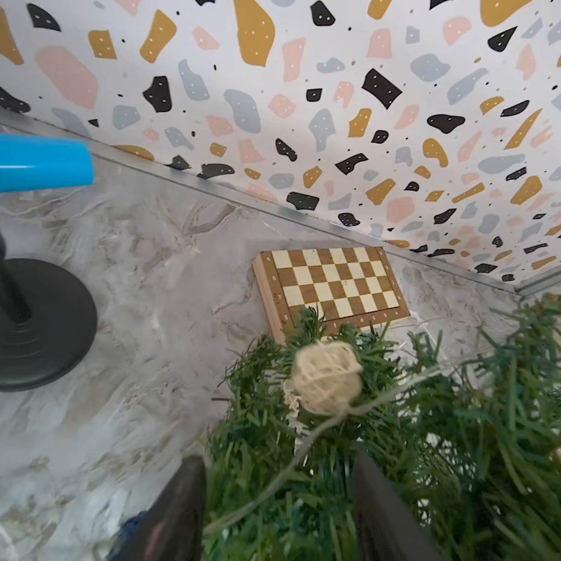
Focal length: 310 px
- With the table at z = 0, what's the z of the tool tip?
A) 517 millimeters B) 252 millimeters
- B
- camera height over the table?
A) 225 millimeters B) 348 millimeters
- B
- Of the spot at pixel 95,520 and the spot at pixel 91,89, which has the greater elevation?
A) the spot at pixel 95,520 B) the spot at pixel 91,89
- B
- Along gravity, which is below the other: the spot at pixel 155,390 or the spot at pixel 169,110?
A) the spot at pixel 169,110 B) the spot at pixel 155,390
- B
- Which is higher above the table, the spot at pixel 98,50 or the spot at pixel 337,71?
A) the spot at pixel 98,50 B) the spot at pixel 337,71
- B
